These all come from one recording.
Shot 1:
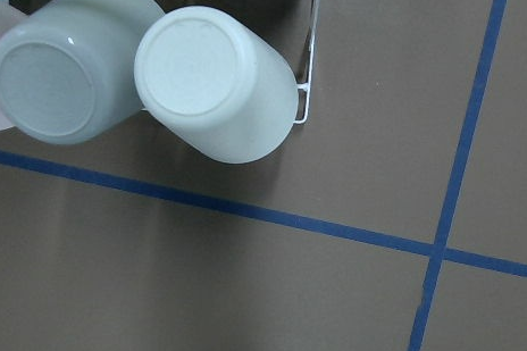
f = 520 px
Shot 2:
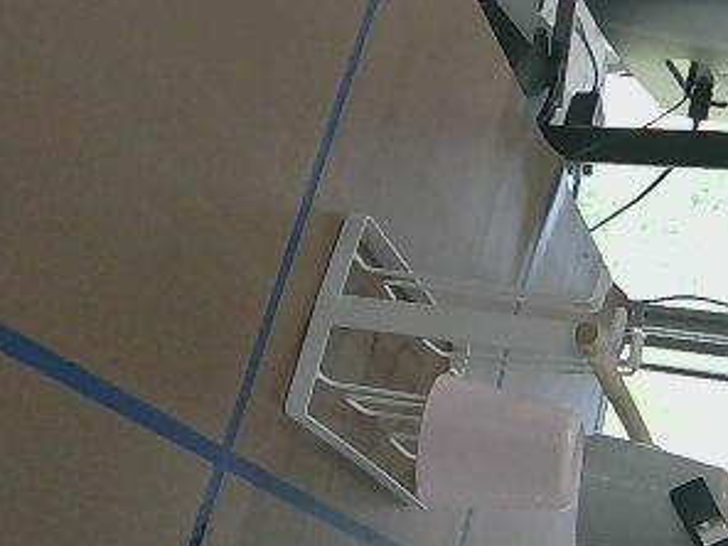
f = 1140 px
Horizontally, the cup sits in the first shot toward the left.
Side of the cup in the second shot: right.
